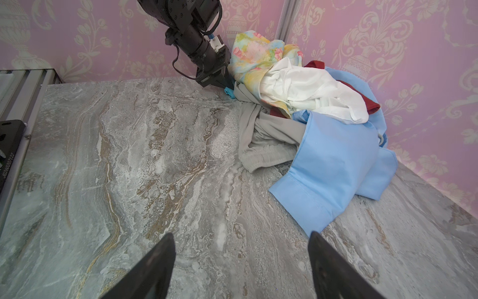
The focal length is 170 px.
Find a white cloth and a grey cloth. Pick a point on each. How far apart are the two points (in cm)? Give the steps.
White cloth: pixel (306, 87), depth ≈ 38.7 cm
Grey cloth: pixel (271, 135), depth ≈ 32.9 cm
Offset in the image plane ≈ 14.0 cm
Depth offset = 38.7 − 32.9 = 5.8 cm
Total distance = √(offset in the image plane² + depth offset²) = √(14.0² + 5.8²) = 15.2 cm
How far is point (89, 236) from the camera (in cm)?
20.5
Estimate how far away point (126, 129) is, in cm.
33.5
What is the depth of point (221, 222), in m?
0.245
